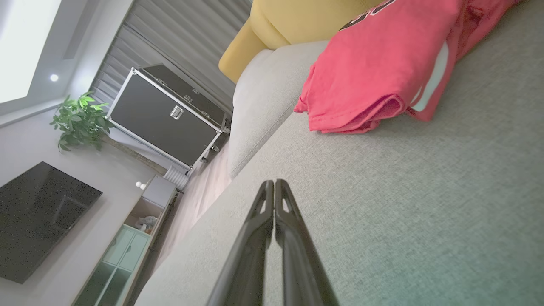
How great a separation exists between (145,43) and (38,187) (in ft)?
7.754

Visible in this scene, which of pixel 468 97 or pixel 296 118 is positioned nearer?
pixel 468 97

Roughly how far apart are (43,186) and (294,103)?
9.514 feet

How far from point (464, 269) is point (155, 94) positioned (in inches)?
111.81

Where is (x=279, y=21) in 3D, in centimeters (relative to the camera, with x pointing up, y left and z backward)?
(82.2, -3.8, -113.9)

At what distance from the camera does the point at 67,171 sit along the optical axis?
246.2cm

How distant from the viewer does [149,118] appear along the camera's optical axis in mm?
2500

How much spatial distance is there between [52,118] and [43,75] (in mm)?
577

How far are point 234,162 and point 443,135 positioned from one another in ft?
1.929

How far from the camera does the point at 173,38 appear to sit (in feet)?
10.080

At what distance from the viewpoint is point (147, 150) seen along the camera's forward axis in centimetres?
350.6

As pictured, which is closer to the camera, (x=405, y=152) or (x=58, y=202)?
(x=405, y=152)

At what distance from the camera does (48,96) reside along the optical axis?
2.931 meters

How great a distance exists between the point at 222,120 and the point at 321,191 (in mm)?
3048

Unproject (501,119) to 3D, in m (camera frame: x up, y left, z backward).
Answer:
(0.033, -0.148, -0.128)

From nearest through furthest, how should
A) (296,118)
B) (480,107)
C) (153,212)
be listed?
1. (480,107)
2. (296,118)
3. (153,212)

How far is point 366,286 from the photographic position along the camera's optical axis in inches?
5.45

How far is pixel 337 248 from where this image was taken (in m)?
0.167

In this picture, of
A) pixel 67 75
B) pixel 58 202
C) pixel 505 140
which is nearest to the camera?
pixel 505 140

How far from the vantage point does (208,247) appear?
341 millimetres

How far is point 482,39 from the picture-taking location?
16.6 cm

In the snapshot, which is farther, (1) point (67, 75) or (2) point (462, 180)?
(1) point (67, 75)

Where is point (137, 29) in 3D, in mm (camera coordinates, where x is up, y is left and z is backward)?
(2053, 1967, -2958)
